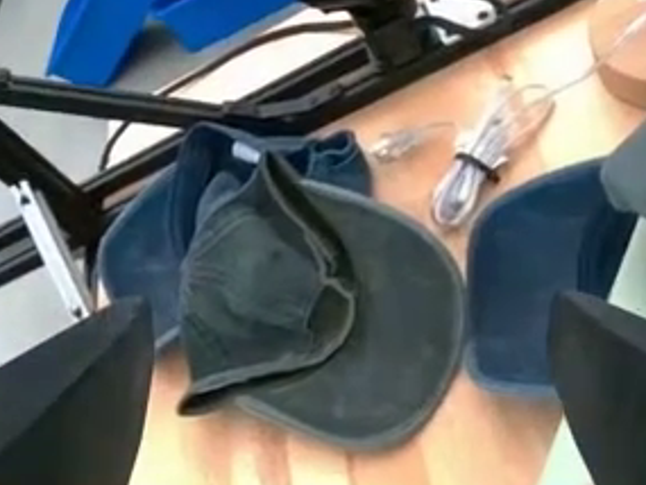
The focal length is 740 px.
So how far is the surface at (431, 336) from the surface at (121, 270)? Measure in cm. about 30 centimetres
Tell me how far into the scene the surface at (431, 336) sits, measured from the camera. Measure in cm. about 50 centimetres
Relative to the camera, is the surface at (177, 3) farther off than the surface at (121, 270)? yes
